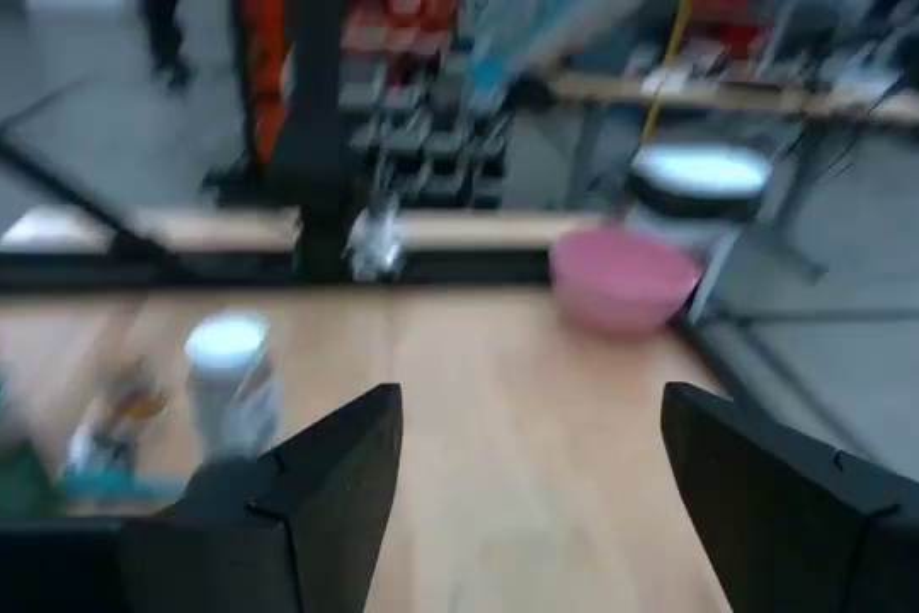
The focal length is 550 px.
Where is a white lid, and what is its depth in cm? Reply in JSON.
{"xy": [227, 339], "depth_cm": 34.3}
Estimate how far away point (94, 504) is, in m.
0.353
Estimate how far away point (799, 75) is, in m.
2.348
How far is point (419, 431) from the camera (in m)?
0.438
